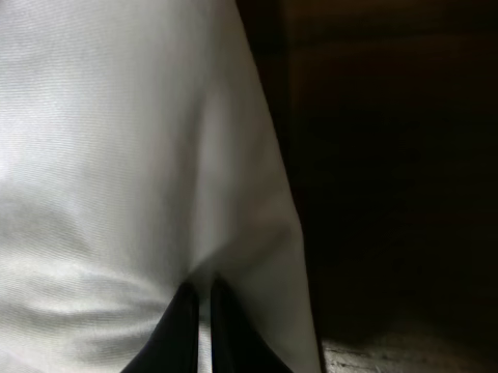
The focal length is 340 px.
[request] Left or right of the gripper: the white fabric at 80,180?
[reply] left
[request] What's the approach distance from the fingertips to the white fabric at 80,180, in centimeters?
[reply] 1.8 centimeters
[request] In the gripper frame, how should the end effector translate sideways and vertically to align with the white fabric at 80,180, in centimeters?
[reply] left 3.6 centimeters / up 3.1 centimeters
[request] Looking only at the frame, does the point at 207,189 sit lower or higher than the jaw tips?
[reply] higher
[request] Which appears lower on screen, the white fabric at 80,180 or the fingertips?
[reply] the fingertips
